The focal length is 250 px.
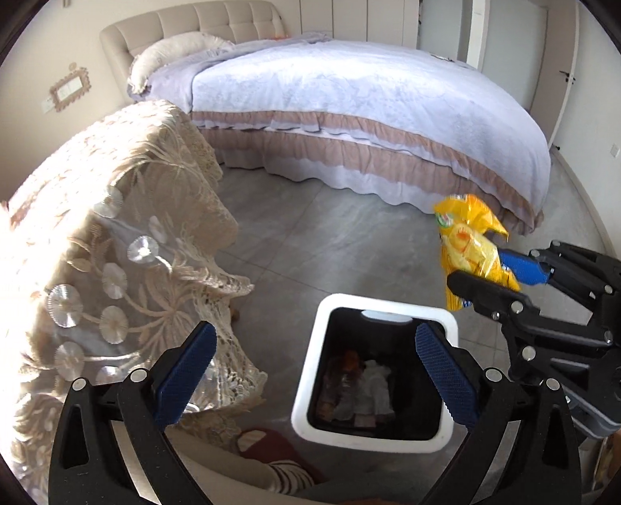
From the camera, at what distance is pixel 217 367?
0.23m

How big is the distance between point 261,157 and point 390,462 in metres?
1.12

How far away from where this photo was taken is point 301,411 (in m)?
0.25

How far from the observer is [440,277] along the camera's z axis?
678 millimetres

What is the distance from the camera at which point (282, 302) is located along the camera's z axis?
2.175ft

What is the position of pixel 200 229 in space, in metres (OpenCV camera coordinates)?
(-0.119, -0.025, 0.247)

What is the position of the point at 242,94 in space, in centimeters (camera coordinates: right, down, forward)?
(-25.4, -58.4, 75.2)

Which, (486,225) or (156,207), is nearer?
(486,225)

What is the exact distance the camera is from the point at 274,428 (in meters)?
0.46

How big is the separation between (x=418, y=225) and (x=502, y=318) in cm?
78.6

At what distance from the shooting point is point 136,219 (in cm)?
13.9

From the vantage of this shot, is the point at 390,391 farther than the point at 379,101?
No

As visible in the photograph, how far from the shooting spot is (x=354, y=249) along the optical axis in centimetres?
76.0

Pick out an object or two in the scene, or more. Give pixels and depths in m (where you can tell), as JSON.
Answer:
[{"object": "lace cloth", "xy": [112, 238]}, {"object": "bed", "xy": [353, 109], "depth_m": 0.646}, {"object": "white-rimmed trash bin", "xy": [308, 406], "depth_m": 0.254}, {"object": "bag", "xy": [468, 245], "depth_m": 0.118}]

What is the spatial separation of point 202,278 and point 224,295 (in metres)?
0.07

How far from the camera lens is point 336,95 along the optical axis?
634 millimetres

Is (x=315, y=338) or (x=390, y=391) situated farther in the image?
(x=390, y=391)

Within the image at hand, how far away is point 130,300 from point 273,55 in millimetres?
1080
